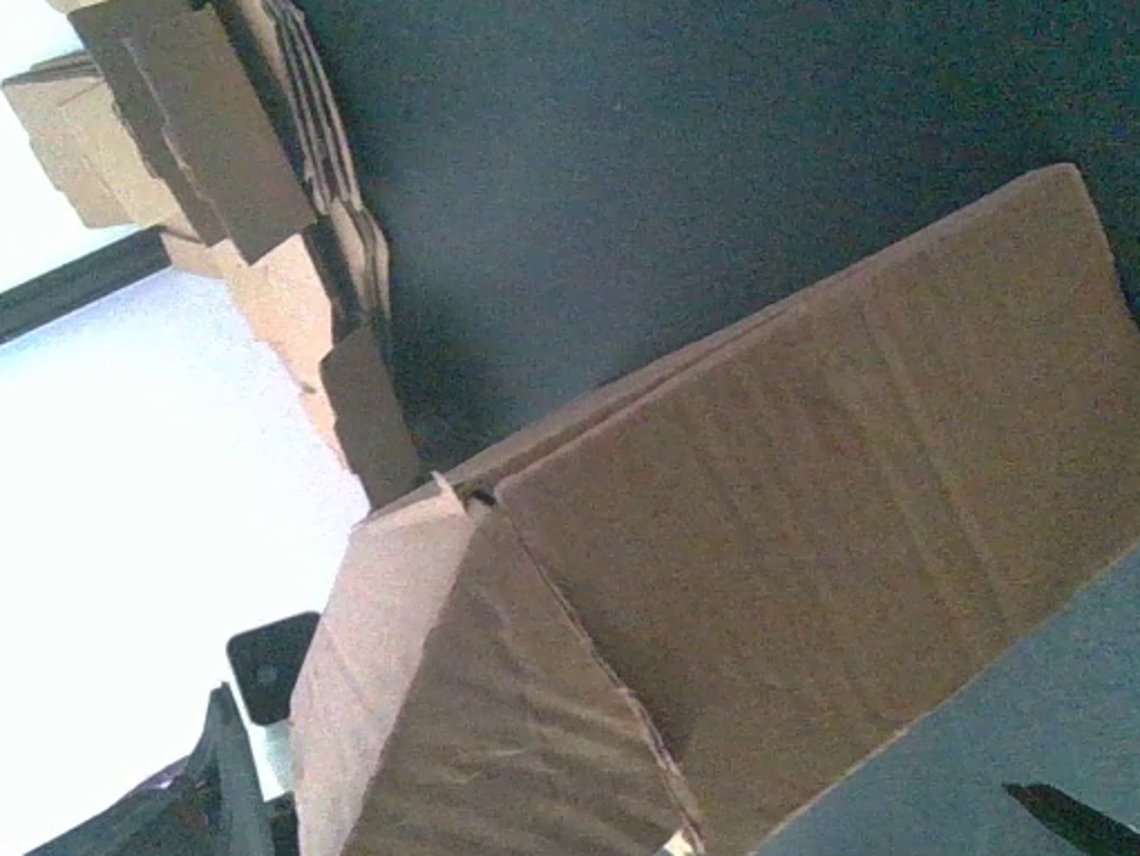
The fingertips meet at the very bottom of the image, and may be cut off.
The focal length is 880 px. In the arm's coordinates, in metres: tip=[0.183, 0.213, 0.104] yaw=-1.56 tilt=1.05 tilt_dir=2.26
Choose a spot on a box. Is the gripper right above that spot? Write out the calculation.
Box: pixel (850, 499)
Spot straight below the gripper: (597, 827)
Error right in the picture ≈ -0.010 m, ignoring height (the point only appears right of the landing spot because of the viewpoint)
Error up in the picture ≈ 0.014 m
Picture right, in the arm's axes = (cos(yaw), sin(yaw)) = (cos(-1.56), sin(-1.56)) = (0.011, -1.000)
Picture up, in the arm's axes = (-sin(yaw), cos(yaw)) = (1.000, 0.011)
Move = error right · picture right + error up · picture up = -0.010 · (0.011, -1.000) + 0.014 · (1.000, 0.011) = (0.014, 0.010) m
New position = tip + move = (0.183, 0.213) + (0.014, 0.010) = (0.197, 0.223) m
Distance to move = √(0.014² + 0.010²) = 0.017 m
Lined up (within 0.02 m)? 0.017 < 0.02, so yes
